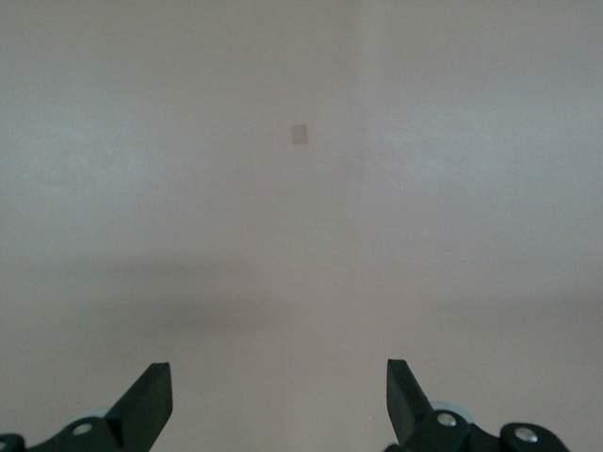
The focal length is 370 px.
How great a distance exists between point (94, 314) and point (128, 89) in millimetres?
360

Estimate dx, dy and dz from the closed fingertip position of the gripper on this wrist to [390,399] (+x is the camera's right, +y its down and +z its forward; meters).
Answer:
(0.044, 0.004, -0.023)

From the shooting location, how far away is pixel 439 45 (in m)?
0.544

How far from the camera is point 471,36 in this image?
54.2cm

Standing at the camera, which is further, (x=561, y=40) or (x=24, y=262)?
(x=24, y=262)

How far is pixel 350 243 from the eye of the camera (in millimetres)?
576

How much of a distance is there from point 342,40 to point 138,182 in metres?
0.378

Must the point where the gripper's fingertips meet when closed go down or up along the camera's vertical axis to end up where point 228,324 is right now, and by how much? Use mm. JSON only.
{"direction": "down", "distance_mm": 90}

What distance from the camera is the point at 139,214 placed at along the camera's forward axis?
57.2 cm

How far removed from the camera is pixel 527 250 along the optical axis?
22.67 inches

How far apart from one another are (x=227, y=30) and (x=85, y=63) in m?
0.222

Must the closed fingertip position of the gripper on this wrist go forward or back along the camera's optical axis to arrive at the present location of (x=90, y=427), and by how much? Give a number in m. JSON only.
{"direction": "back", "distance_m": 0.061}

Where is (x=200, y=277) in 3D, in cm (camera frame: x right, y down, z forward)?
(-16.6, 7.5, 58.2)

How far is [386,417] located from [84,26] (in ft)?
2.552

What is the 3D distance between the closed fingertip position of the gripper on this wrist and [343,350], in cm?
45.6

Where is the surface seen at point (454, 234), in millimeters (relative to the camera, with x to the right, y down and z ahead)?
(236, 6, 574)

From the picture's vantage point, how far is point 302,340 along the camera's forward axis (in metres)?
0.592

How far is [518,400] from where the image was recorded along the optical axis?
0.602 metres

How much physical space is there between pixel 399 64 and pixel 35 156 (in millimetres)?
577

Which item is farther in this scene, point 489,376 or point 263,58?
point 489,376

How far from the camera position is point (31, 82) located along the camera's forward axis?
55.1 centimetres

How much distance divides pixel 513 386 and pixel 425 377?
0.149 meters

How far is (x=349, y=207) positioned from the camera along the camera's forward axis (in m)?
0.570

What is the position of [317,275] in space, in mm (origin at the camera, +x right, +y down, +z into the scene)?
(20, 72, 581)
